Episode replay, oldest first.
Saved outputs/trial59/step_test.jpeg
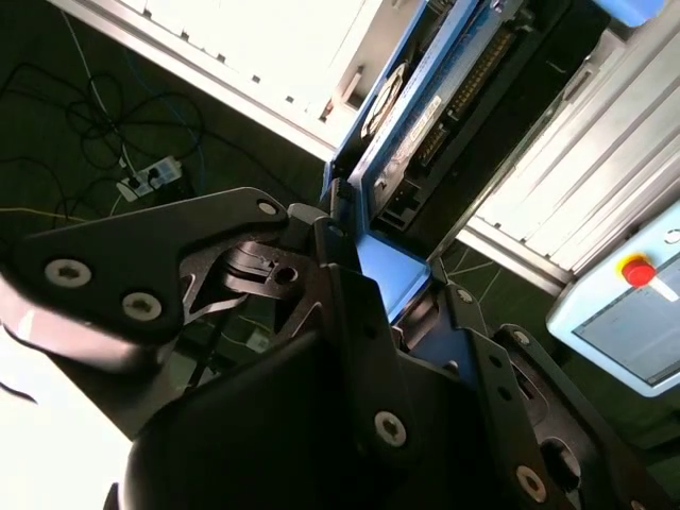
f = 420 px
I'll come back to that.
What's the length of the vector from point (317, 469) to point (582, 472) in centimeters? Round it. 7 cm
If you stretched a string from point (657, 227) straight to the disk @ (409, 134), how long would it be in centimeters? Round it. 45 cm
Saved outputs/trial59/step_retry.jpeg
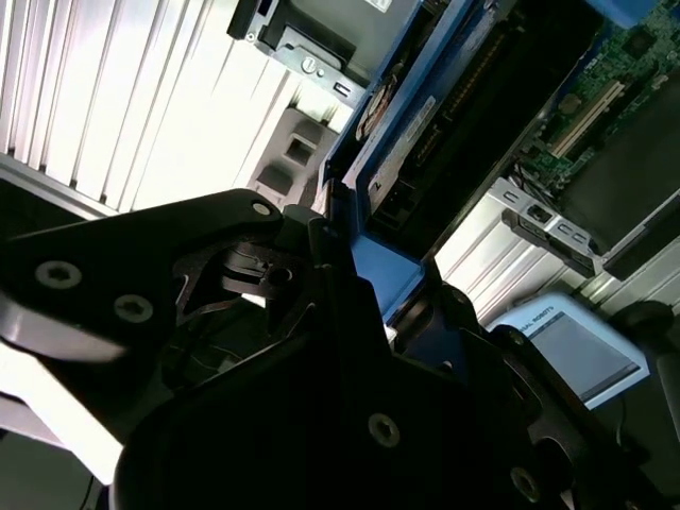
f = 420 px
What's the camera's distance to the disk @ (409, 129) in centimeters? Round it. 14 cm
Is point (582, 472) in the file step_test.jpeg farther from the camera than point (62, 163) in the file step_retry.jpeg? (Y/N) N
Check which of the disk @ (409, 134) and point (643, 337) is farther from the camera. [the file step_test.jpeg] point (643, 337)
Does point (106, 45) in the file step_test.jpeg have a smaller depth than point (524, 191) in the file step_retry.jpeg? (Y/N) N
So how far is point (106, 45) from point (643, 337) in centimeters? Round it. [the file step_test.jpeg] 143 cm
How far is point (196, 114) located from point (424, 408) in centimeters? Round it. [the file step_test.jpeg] 136 cm
